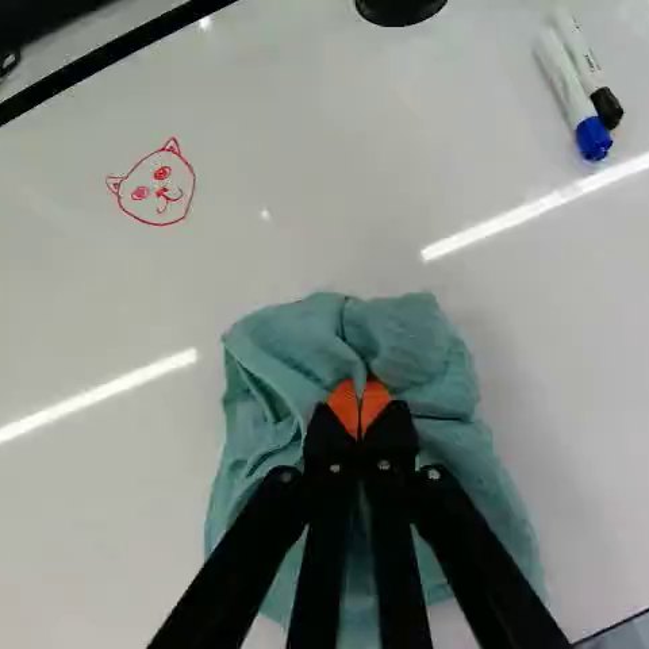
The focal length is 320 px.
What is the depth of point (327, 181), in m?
0.265
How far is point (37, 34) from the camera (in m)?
0.351
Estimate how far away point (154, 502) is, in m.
0.221
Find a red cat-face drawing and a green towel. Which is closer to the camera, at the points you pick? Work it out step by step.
Red cat-face drawing: at (157, 189), depth ~ 28.6 cm
Green towel: at (288, 352), depth ~ 19.5 cm
Depths: 19.5 < 28.6
Answer: green towel
